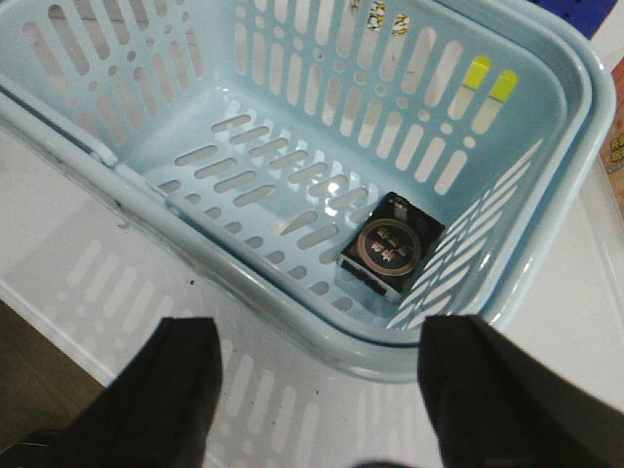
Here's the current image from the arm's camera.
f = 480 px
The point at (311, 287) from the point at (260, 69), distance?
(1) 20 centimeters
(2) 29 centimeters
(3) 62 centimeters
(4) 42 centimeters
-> 1
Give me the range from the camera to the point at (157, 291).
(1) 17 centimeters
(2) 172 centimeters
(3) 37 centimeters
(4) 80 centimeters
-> 3
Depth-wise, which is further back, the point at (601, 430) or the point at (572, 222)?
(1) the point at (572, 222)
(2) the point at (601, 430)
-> 1
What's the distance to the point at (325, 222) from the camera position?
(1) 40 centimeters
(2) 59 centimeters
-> 1
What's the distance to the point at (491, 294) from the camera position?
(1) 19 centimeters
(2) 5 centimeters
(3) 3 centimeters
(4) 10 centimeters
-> 1
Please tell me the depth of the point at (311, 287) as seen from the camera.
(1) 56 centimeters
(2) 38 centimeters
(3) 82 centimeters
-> 2
